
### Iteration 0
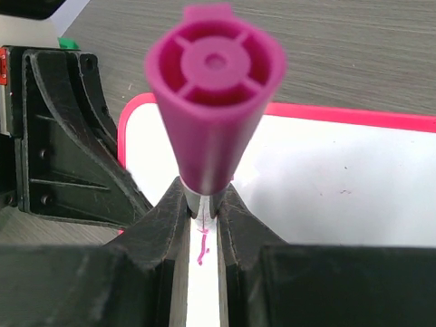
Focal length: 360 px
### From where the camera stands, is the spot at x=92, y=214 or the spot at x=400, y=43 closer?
The spot at x=92, y=214

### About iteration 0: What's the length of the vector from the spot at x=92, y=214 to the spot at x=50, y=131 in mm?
57 millimeters

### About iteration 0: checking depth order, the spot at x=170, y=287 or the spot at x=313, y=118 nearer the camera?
The spot at x=170, y=287


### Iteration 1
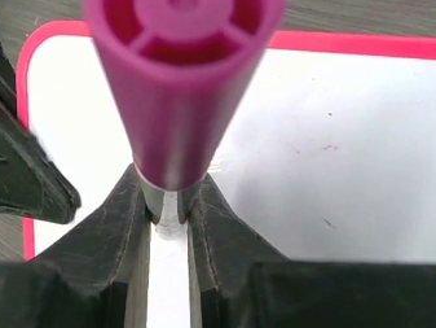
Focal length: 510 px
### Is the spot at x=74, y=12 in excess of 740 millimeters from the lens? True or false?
False


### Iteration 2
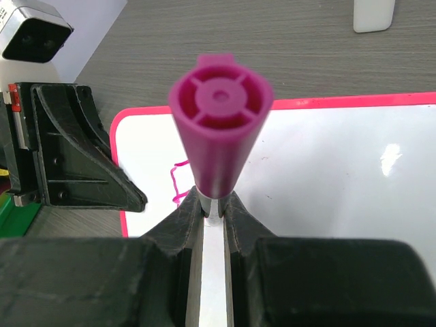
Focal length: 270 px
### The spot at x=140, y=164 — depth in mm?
210 millimeters

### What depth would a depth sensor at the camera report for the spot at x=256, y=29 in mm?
459 millimeters


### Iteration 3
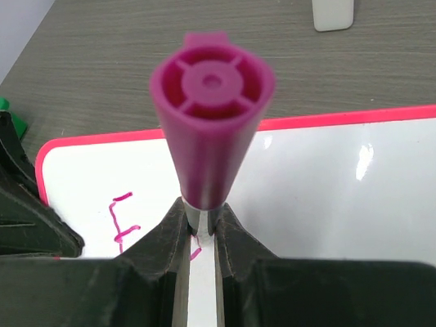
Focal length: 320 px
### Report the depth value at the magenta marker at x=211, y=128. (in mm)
48 millimeters

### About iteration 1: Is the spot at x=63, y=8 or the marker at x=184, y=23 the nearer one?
The marker at x=184, y=23

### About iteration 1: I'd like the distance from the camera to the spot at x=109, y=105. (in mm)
190 millimeters

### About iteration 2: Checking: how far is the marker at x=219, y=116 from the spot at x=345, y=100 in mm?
119 millimeters

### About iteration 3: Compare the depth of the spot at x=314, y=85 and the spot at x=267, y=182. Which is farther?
The spot at x=314, y=85

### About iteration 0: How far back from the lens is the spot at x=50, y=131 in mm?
210 millimeters

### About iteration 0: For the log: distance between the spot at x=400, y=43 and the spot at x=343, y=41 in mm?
56 millimeters

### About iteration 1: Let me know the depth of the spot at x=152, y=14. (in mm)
48 millimeters

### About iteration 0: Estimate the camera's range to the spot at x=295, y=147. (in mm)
163 millimeters

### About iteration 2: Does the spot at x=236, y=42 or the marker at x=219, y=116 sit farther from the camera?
The spot at x=236, y=42

